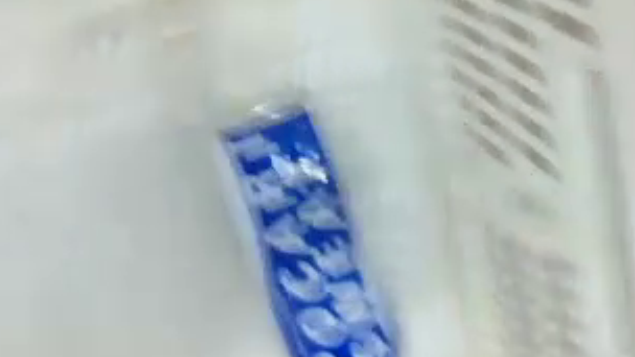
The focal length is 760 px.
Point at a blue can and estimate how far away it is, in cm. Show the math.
Location: (308, 253)
Opposite edges: (265, 271), (355, 237)
Span in pixels = √((355 − 265)² + (271 − 237)²) = 96 px
True span ≈ 3.7 cm
Depth = focal length × true span ÷ span in pixels = 760 × 3.7 ÷ 96 = 29.3 cm
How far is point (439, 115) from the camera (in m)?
0.353
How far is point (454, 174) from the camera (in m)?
0.357
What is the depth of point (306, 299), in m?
0.292
